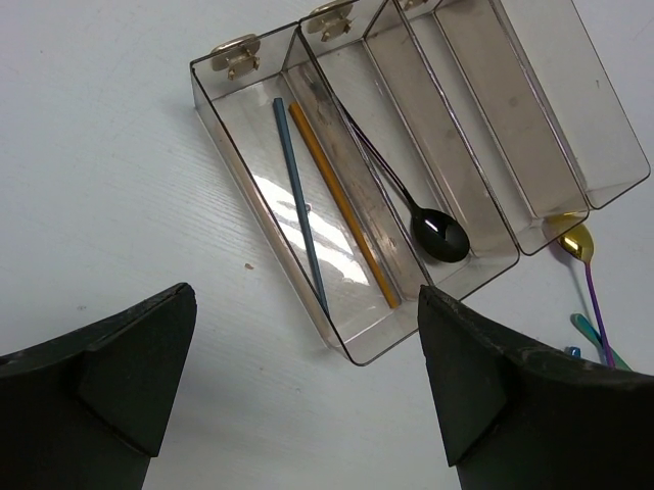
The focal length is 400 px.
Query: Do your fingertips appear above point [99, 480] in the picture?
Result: yes
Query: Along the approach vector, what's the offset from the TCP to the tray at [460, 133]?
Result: 0.179 m
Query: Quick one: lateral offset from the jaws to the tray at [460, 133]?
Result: 0.111 m to the right
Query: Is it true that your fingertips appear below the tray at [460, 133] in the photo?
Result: yes
